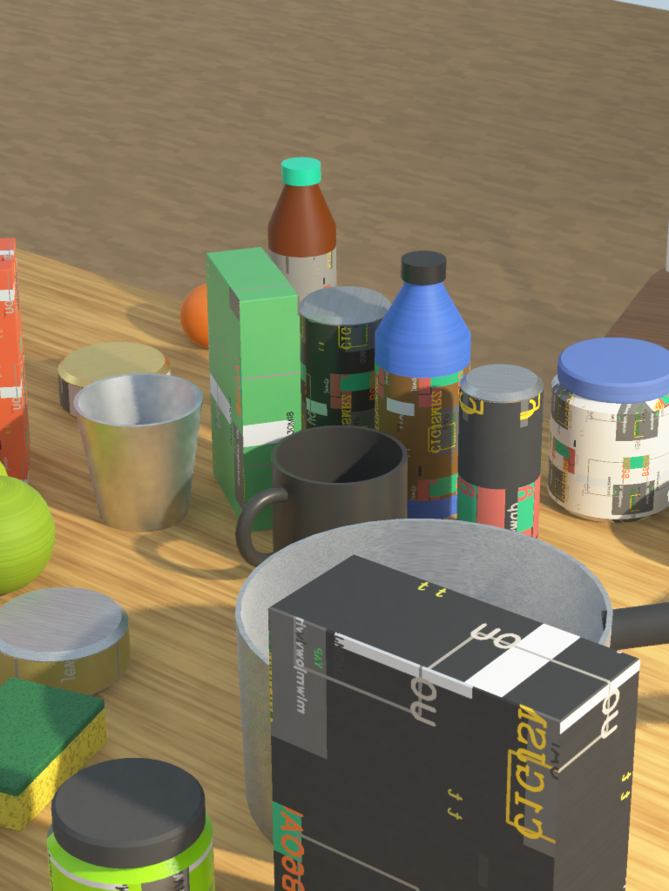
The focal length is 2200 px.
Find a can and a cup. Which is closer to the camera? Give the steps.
Can: at (64, 639), depth ~ 129.5 cm
Cup: at (140, 455), depth ~ 145.5 cm
Depths: 129.5 < 145.5
Closer to the camera: can
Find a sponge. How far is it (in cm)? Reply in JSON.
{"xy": [43, 745], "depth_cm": 120.5}
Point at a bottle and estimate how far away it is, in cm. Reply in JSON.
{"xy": [422, 382], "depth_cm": 145.8}
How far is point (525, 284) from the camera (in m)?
4.414
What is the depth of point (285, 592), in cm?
123.4
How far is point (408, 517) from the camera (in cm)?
150.4
